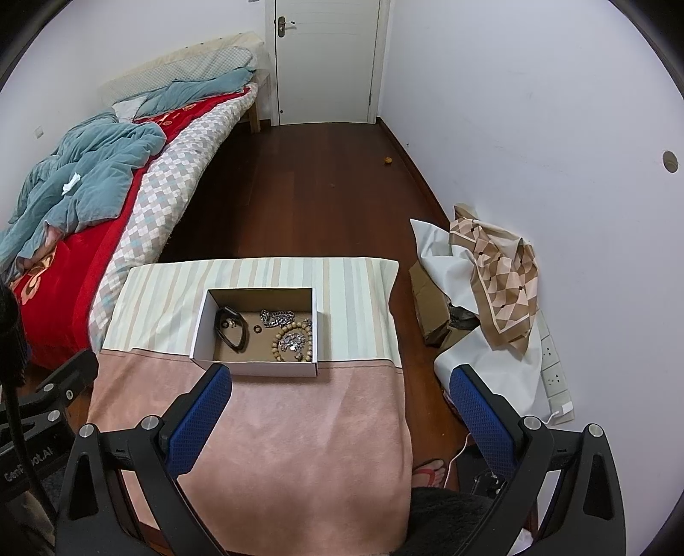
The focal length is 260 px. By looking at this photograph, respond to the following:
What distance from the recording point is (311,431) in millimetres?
344

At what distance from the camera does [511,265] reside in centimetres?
65.8

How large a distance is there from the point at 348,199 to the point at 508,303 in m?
0.987

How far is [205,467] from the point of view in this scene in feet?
0.960

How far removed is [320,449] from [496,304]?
645 millimetres

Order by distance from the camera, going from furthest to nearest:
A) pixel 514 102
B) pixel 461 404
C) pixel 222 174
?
pixel 222 174, pixel 514 102, pixel 461 404

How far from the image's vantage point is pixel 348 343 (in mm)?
426

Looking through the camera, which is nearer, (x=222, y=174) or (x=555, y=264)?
(x=555, y=264)

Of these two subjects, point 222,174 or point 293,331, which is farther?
point 222,174

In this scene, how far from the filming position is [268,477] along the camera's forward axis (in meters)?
0.298

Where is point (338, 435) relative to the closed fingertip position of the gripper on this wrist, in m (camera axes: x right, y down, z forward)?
(-0.003, 0.172, 0.213)

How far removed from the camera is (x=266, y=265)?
0.508m

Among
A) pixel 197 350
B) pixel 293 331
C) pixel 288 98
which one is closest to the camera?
pixel 197 350

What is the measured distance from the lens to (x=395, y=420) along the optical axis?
358mm

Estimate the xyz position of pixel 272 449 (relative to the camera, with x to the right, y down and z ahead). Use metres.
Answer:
(-0.097, 0.229, 0.323)

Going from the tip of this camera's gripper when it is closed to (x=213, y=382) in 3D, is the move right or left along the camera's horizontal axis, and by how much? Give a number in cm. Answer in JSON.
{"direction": "left", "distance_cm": 5.2}

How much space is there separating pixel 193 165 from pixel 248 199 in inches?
22.15

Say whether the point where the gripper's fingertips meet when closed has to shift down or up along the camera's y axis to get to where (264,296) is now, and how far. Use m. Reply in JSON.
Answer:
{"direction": "up", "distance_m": 0.029}

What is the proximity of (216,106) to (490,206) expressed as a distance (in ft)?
4.814

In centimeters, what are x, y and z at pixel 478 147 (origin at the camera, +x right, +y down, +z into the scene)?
(54.7, -56.5, 82.2)

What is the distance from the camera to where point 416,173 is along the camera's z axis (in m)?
1.472

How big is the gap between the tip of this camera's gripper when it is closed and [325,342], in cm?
30.0

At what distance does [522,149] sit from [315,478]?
3.230 feet

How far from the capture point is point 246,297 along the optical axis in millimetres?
410

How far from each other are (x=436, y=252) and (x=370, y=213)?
529 mm

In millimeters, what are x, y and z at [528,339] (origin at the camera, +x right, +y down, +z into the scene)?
(544, 140, 612)

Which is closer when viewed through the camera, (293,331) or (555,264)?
(293,331)
